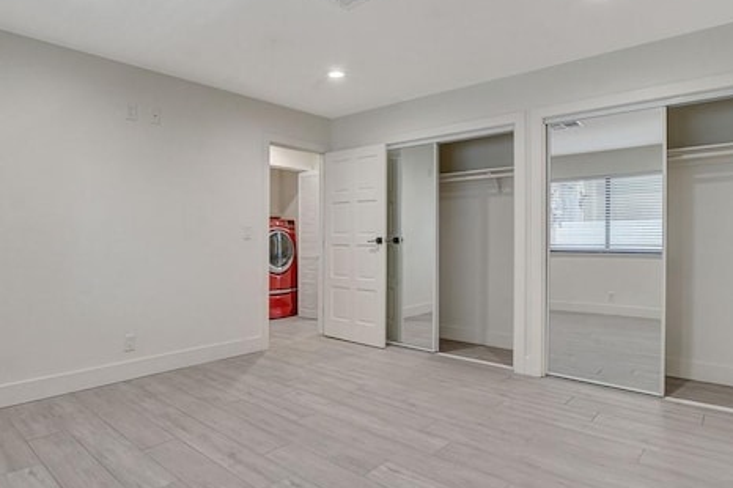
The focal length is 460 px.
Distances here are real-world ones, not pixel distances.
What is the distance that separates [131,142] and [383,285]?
280 cm

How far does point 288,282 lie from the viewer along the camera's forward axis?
6.81 meters

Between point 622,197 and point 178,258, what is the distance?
4179 mm

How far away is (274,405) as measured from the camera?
3151 millimetres

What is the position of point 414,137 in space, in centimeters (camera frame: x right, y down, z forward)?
(47, -109, 473)

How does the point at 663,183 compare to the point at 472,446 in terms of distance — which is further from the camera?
the point at 663,183

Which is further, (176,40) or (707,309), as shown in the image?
(707,309)

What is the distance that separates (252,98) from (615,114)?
3253 mm

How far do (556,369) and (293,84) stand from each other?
3452 mm

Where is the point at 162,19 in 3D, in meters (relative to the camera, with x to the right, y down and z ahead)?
(-1.35, -1.48, 2.88)

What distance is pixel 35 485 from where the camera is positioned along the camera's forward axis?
6.66ft

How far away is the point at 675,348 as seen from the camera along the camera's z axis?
4066 mm

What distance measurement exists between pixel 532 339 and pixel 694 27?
2.51 metres

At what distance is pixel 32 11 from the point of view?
2704mm

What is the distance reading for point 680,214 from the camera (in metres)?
4.02

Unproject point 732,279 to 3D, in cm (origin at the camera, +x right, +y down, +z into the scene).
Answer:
(282, 27, 383)

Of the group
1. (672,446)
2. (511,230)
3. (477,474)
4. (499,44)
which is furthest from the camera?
(511,230)

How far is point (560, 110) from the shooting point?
152 inches

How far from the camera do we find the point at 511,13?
9.67 feet

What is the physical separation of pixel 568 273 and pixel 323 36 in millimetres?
3481

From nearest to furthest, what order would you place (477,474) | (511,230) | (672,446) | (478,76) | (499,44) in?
(477,474)
(672,446)
(499,44)
(478,76)
(511,230)

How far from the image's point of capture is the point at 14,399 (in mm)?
2986
